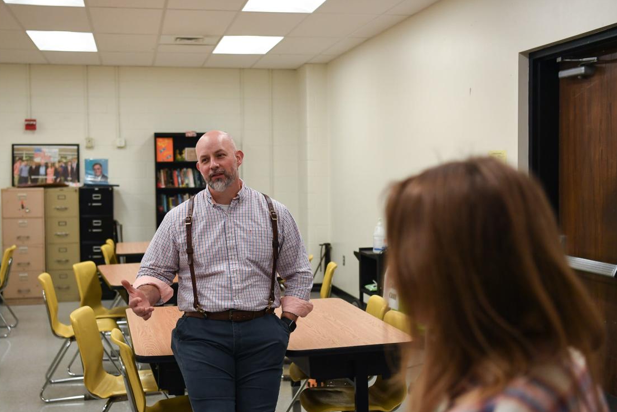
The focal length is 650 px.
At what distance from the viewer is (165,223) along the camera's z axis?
2.72 m

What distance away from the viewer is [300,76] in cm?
920

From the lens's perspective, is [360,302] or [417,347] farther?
[360,302]

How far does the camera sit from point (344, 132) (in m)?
8.22

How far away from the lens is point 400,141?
6.51 metres

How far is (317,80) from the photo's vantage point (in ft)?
29.2

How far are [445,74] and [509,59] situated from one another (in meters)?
0.97

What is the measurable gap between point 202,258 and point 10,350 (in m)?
4.14

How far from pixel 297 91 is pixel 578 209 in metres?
5.75

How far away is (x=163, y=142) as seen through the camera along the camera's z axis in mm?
8809

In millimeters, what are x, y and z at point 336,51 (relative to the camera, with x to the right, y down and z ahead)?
(341, -1890, 8011)

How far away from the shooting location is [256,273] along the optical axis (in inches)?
105

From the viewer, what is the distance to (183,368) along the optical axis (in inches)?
99.7

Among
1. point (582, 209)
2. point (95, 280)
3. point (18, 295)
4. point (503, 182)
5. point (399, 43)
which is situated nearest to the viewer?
point (503, 182)

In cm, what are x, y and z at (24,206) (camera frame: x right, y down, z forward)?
(-358, 1, 814)

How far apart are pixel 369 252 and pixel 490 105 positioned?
2.18m

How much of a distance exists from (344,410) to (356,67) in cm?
535

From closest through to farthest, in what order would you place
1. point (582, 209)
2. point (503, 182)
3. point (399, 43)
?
1. point (503, 182)
2. point (582, 209)
3. point (399, 43)

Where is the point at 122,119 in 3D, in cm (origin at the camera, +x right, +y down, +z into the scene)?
(-258, -120, 898)

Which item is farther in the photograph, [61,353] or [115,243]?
[115,243]

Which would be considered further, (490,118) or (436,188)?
(490,118)

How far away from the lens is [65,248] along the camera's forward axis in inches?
328

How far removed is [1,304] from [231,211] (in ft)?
22.0
